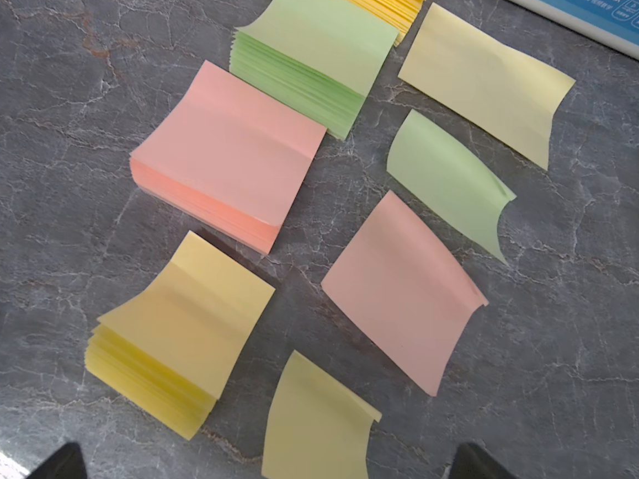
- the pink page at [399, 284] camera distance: 20 centimetres
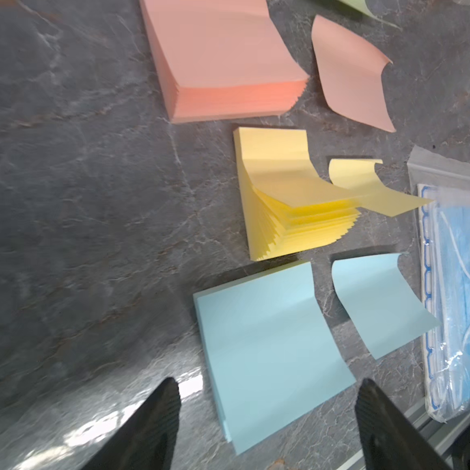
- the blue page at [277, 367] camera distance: 15 centimetres
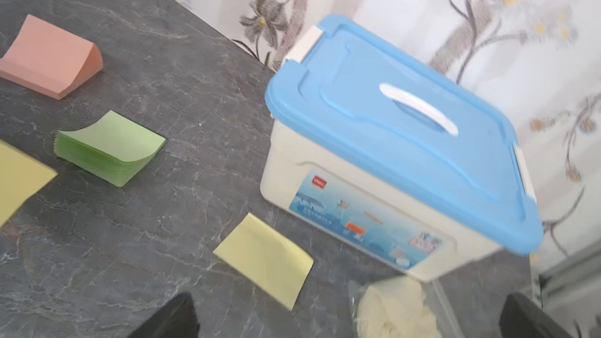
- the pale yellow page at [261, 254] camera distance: 38 centimetres
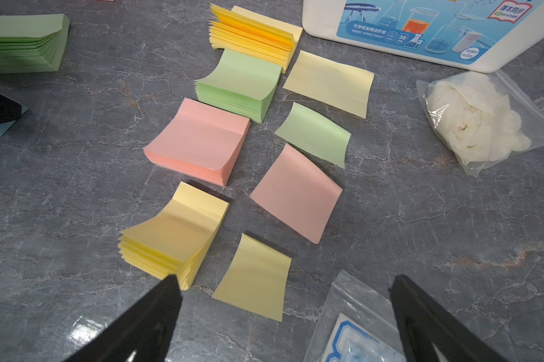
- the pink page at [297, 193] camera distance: 22 centimetres
